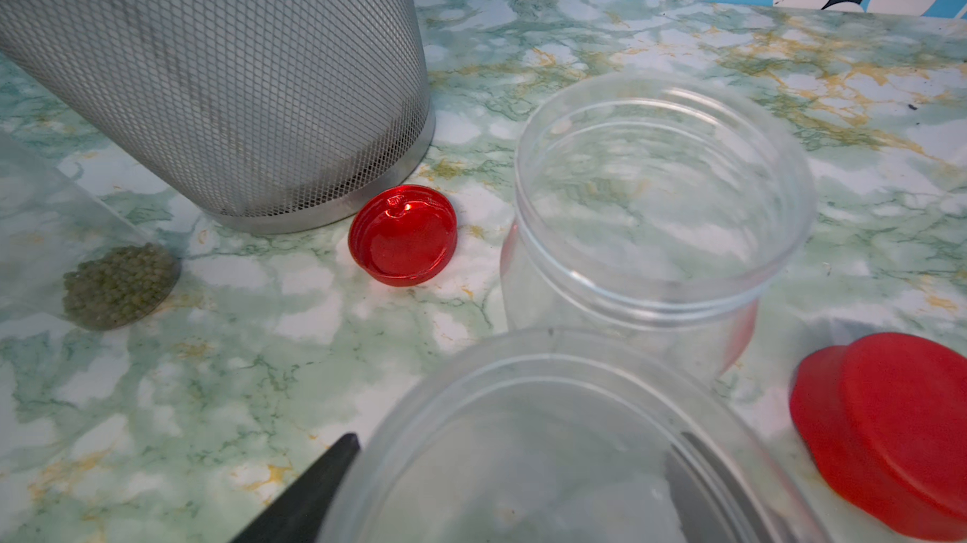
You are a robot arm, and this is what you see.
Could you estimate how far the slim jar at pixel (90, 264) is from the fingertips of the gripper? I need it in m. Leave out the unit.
0.238
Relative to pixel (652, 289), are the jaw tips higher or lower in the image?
lower
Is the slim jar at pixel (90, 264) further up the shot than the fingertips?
yes
